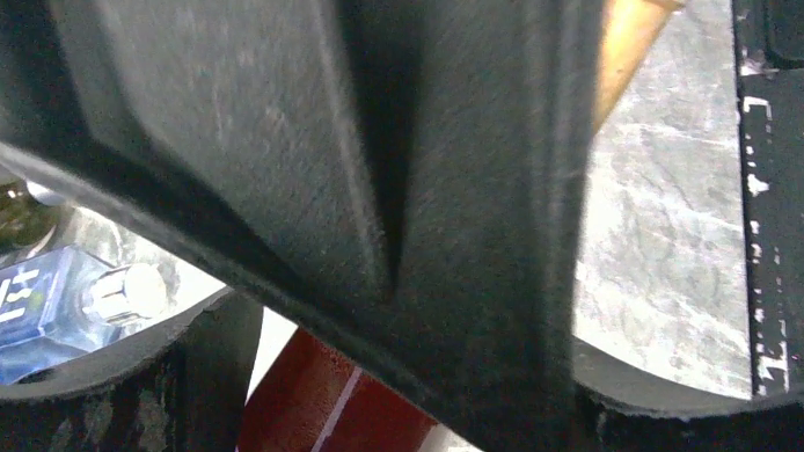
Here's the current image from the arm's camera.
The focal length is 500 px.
### Along the image's horizontal axis, which side of the blue-labelled bottle near (12,322) do the jaws fall on?
right

### Which direction, right or left, gets the red bottle near (340,446) over to the blue-labelled bottle near (12,322)?
left

### The red bottle near (340,446) is fixed in place. Closer to the camera or farther from it: which way does the blue-labelled bottle near (12,322) have to go to reach it?
closer

